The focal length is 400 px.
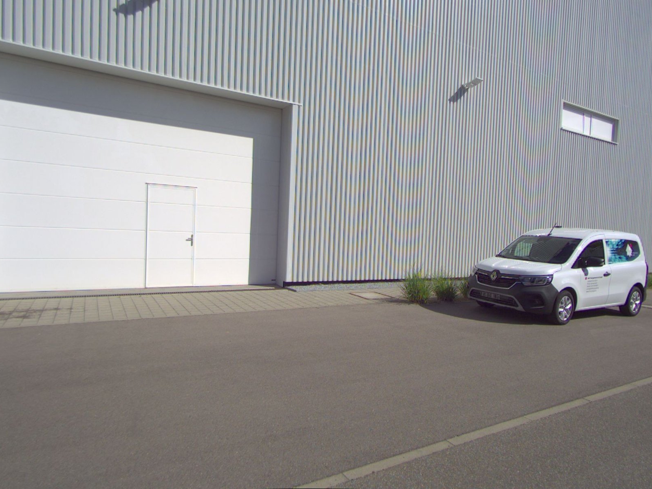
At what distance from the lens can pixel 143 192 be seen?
8.77 m

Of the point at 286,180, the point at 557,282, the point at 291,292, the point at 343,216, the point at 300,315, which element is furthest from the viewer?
the point at 343,216

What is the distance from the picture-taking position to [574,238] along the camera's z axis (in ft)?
27.2

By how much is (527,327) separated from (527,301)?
0.57m

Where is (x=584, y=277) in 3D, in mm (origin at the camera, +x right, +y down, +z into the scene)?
(5085, 625, 8077)

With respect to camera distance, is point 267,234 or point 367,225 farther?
point 367,225

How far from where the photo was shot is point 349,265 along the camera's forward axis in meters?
11.0

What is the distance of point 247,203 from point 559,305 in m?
7.10

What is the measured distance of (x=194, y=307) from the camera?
23.5 ft

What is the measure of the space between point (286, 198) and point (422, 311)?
4.19 metres

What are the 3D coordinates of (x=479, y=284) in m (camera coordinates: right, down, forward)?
(3.06, 0.77, 8.13)

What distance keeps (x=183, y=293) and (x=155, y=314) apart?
2019 mm

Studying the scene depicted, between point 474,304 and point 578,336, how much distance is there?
242 cm

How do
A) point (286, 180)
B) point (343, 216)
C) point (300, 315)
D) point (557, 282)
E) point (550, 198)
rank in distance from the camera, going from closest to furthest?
point (300, 315)
point (557, 282)
point (286, 180)
point (343, 216)
point (550, 198)

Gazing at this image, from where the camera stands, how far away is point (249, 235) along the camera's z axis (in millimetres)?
10108

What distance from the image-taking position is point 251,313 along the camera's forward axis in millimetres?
6965

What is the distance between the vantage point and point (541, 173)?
50.3 feet

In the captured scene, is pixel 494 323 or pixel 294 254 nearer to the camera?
pixel 494 323

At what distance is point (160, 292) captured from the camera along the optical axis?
338 inches

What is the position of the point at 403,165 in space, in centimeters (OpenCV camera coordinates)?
(223, -221, 1176)

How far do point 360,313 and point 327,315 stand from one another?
0.61m

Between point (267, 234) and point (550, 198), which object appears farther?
point (550, 198)

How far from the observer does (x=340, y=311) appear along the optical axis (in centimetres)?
748
